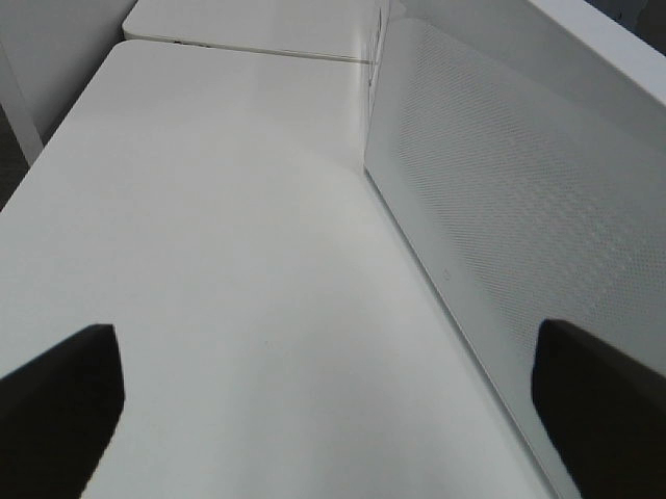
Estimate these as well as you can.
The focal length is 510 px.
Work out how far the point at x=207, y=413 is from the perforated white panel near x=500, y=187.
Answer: about 0.244 m
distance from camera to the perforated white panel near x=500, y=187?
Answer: about 0.323 m
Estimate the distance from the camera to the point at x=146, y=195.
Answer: about 0.487 m
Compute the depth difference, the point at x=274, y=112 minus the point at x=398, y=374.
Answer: about 0.209 m
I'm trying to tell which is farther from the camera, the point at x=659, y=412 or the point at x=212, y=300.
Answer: the point at x=212, y=300
